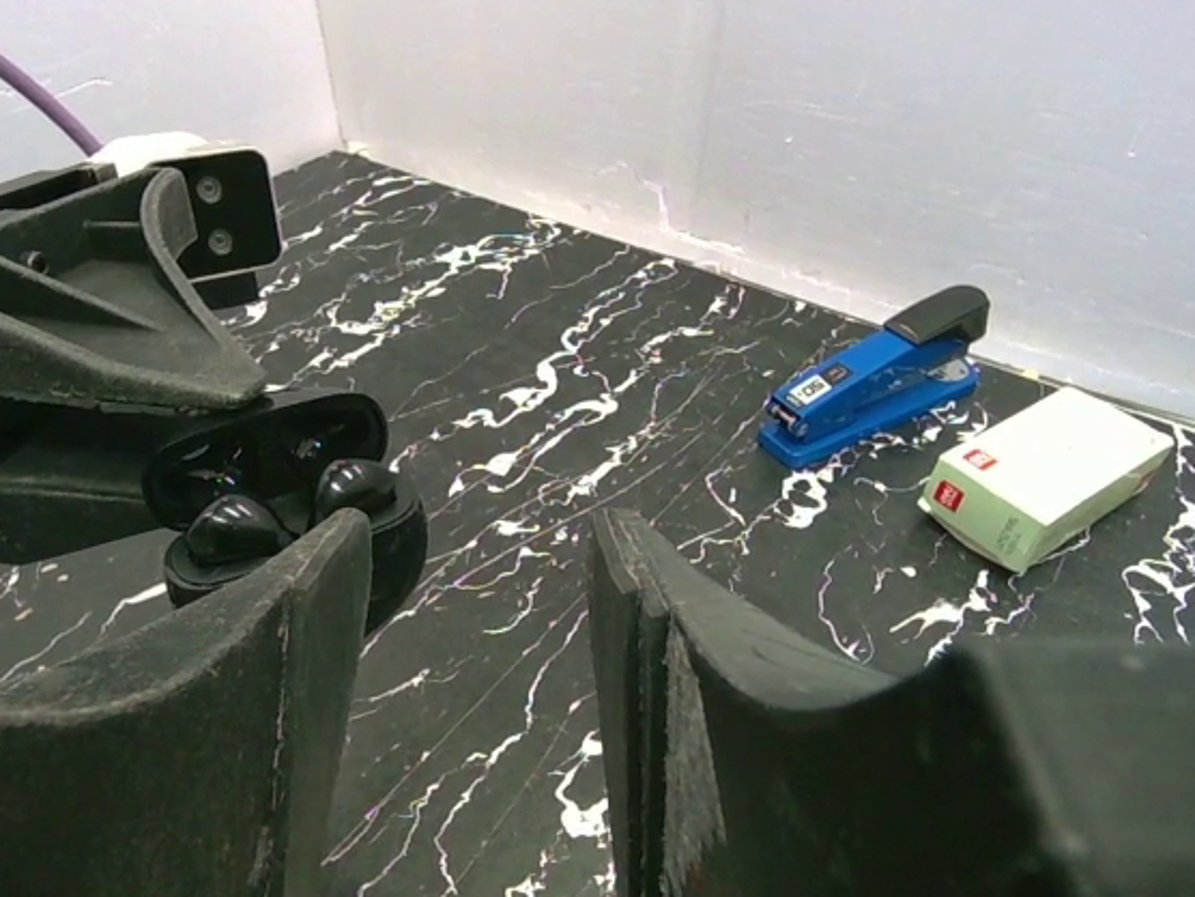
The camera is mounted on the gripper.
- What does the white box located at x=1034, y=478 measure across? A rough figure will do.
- 6 centimetres
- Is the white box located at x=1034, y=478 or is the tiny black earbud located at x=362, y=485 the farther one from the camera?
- The white box
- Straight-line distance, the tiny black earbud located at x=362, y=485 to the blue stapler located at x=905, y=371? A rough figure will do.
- 39 centimetres
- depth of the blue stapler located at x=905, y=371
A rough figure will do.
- 47 centimetres
